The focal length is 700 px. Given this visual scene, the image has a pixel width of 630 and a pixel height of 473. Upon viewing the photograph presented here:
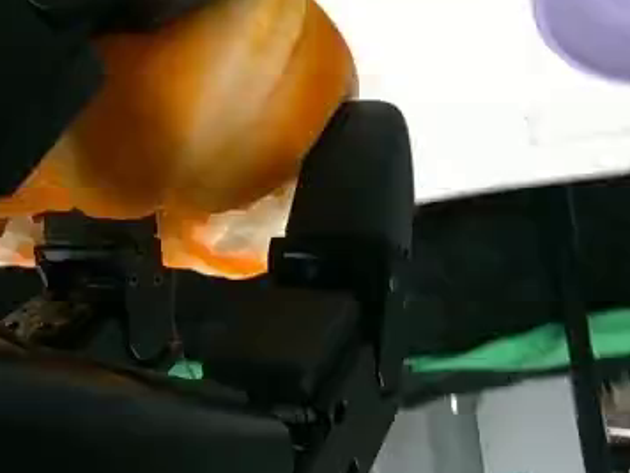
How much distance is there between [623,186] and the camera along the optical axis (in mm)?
725

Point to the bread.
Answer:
(199,112)

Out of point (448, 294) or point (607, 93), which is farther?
point (448, 294)

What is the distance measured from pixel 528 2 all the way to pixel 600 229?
1.788 feet

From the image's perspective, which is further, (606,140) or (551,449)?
(551,449)

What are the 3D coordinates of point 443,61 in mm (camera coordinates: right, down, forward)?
(48, -65, 261)

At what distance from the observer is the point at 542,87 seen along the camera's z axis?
29.9 cm

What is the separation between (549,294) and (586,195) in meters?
0.11

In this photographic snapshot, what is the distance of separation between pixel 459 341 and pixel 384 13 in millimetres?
545

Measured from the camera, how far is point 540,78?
29.0cm

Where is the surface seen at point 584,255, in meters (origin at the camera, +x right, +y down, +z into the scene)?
(0.275, 0.020, 0.713)

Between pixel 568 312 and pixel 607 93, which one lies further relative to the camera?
pixel 568 312

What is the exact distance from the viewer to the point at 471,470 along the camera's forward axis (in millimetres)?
1613

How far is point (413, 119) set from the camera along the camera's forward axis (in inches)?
12.43

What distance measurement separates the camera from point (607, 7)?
21.1cm

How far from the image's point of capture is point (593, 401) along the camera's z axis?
2.265ft

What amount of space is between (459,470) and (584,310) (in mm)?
1027

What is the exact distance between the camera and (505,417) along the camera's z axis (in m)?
1.63
